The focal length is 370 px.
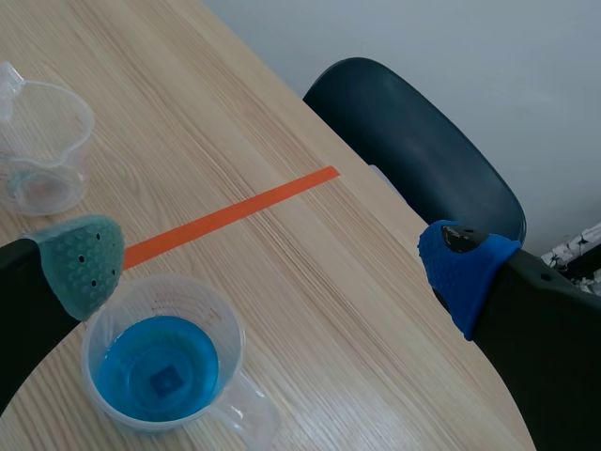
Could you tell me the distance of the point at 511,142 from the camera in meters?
1.238

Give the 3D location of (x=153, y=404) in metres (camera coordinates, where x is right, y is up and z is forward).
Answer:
(-0.111, -0.131, 0.263)

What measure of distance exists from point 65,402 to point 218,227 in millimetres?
198

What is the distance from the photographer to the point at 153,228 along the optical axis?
363mm

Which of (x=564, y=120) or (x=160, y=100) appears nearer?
(x=160, y=100)

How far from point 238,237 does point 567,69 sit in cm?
114.9

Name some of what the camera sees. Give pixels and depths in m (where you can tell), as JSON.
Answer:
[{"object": "clear cup", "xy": [42, 145]}, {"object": "blue-liquid cup", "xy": [164, 365], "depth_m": 0.279}]

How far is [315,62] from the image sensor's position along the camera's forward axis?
1.117m

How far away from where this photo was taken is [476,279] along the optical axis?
0.092 m

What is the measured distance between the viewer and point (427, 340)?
15.93 inches

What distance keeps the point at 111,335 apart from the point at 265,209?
213 millimetres

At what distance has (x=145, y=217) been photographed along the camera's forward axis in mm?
367

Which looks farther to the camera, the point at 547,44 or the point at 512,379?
the point at 547,44

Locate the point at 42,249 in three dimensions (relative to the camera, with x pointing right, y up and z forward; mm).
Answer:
(-59, -6, 82)

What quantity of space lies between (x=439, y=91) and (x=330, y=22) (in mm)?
398

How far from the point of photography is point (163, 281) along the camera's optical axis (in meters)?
0.254

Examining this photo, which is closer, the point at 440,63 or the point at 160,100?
the point at 160,100

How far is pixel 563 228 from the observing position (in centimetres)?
148.7
